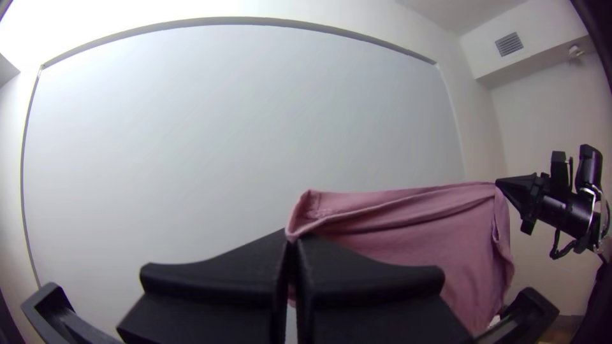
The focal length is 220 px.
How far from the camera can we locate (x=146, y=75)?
0.44 m

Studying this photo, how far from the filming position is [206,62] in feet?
1.59

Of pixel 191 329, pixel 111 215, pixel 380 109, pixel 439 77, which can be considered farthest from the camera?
pixel 439 77

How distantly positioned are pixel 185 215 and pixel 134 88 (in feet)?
1.17

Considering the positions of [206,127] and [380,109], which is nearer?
[206,127]

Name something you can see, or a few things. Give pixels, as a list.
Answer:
- shirt [408,222]

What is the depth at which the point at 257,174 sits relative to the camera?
50.7 centimetres

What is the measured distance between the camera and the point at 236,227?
0.48m

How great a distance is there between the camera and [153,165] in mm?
436

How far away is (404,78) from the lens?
0.64 metres

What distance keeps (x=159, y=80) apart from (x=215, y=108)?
0.599ft

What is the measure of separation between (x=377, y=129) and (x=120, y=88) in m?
0.74

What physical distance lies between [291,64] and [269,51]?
6.9 centimetres

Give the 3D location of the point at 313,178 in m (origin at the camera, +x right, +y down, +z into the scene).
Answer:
(0.055, 0.006, 0.532)

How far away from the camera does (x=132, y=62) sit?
439 mm

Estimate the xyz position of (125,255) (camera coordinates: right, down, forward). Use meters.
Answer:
(-0.409, 0.196, 0.407)

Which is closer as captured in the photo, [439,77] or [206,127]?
[206,127]

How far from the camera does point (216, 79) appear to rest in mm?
486
